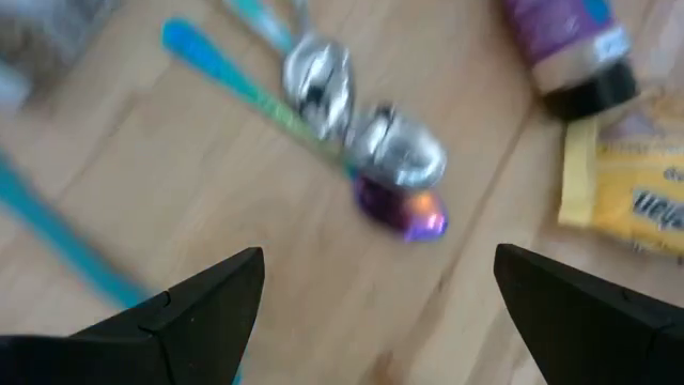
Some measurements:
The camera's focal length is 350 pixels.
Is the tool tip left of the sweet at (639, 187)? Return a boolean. True
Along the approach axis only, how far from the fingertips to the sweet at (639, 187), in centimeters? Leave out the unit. 9.1
